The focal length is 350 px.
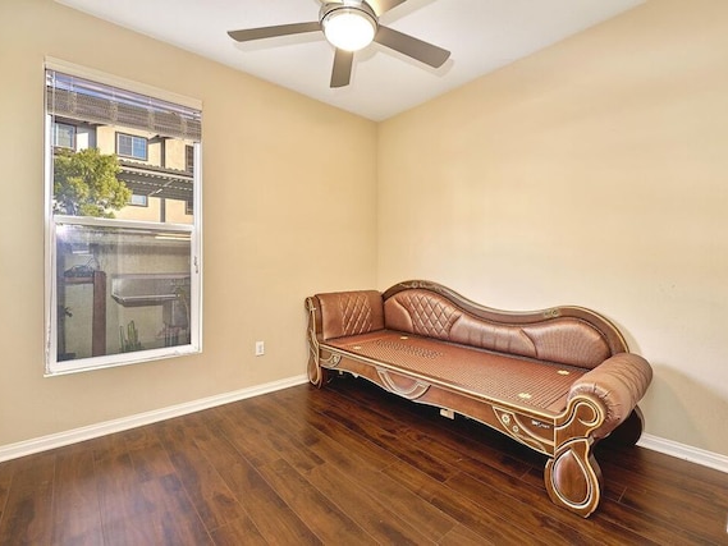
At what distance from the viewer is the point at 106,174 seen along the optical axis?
255 cm

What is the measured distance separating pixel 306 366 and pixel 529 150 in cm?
287

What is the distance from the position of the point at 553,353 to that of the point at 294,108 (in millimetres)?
3199

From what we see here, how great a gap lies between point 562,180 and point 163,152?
311cm

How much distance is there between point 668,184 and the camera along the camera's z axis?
2.12 metres

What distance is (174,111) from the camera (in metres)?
2.81

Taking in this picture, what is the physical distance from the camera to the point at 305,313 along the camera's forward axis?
3583mm

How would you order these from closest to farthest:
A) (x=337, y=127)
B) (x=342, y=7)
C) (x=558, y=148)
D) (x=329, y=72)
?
(x=342, y=7) → (x=558, y=148) → (x=329, y=72) → (x=337, y=127)

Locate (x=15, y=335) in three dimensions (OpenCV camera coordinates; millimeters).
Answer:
(-2150, 389, 2254)

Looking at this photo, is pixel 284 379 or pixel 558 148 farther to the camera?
pixel 284 379

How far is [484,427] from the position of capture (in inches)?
101

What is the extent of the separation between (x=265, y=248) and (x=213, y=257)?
1.56ft

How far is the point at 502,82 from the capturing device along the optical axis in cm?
297

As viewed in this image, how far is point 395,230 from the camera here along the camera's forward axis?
4.01m

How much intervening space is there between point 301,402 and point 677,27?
377 cm

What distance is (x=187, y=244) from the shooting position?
9.62 feet

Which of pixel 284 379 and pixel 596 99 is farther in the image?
pixel 284 379

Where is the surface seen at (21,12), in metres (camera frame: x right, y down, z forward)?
(-2.12, -1.62, 2.25)

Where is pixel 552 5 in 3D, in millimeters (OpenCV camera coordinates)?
(1238, -1756, 2221)

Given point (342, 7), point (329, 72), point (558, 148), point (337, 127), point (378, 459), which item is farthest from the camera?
point (337, 127)

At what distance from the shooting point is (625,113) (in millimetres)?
2286

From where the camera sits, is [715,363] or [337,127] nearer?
[715,363]

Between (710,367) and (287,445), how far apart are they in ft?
8.73
